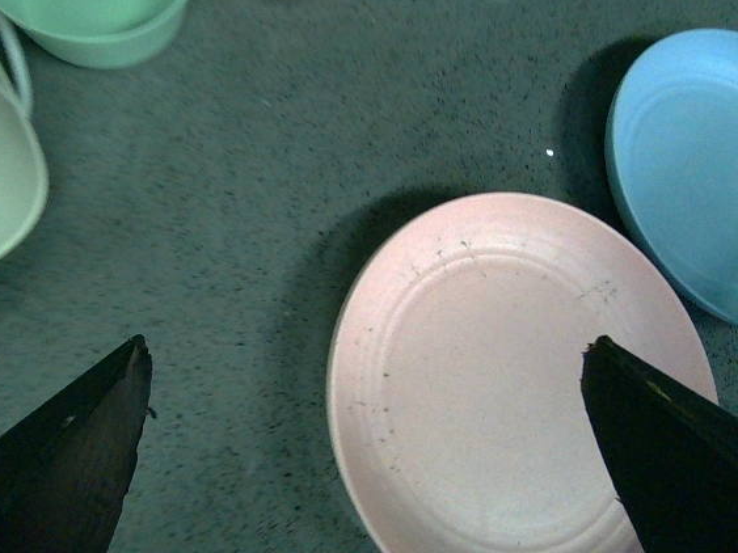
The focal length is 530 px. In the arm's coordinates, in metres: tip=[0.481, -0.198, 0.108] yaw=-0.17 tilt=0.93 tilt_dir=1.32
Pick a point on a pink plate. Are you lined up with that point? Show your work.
Pink plate: pixel (466, 447)
Where the gripper would land if lowered vertically: (286, 425)
Error right in the picture ≈ 0.099 m
Error up in the picture ≈ -0.009 m
Picture right, in the arm's axes = (cos(yaw), sin(yaw)) = (cos(-0.17), sin(-0.17)) = (0.986, -0.169)
Picture up, in the arm's axes = (-sin(yaw), cos(yaw)) = (0.169, 0.986)
Move = error right · picture right + error up · picture up = 0.099 · (0.986, -0.169) + (-0.009) · (0.169, 0.986) = (0.096, -0.026) m
Target = tip + move = (0.481, -0.198) + (0.096, -0.026) = (0.577, -0.224) m
Length of the move = √(0.096² + (-0.026)²) = 0.099 m
Lined up (within 0.02 m)? 0.099 ≥ 0.02, so no
